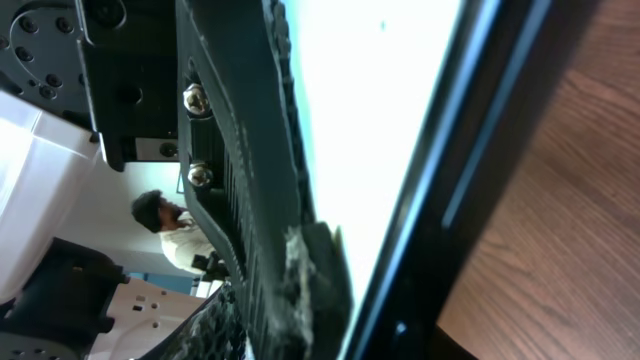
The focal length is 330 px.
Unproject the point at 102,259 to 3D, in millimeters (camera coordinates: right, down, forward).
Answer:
(-208, 79, 312)

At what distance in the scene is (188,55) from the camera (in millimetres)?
73

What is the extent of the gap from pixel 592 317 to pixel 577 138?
14.7cm

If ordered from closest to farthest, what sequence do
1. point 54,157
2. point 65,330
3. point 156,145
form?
point 156,145 → point 54,157 → point 65,330

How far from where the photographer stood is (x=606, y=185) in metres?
0.255

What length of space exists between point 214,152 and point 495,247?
0.340m

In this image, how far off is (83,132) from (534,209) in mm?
361

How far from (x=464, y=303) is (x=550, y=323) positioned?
9.6 cm

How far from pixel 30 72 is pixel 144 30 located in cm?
11.0

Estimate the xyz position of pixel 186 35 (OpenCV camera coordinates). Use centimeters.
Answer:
(-2.9, -3.2, 7.1)

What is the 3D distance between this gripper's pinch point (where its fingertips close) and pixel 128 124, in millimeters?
77

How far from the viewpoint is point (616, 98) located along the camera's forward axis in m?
0.260

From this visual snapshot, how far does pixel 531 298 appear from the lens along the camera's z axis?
0.291 m

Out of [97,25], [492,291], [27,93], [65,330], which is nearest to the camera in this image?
[97,25]

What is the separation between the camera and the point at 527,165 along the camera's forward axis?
0.322 metres

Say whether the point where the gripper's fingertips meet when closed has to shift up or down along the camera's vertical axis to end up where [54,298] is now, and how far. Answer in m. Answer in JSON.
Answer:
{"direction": "down", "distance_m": 0.063}

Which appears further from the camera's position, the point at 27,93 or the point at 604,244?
the point at 604,244

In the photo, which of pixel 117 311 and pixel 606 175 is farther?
pixel 117 311

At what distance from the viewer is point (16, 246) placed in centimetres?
20.7

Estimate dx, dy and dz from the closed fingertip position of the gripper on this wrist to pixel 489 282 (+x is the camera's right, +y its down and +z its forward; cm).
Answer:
(18.0, 7.3, 24.1)

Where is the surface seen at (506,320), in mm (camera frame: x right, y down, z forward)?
(182, 137, 310)

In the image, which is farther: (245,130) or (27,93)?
(27,93)

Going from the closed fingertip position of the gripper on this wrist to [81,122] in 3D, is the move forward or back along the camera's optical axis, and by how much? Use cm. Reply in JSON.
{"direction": "forward", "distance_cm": 7.4}

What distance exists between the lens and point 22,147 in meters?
0.170

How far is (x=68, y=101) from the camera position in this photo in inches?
6.20

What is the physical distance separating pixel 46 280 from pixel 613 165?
0.466 meters

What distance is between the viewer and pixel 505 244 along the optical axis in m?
0.327
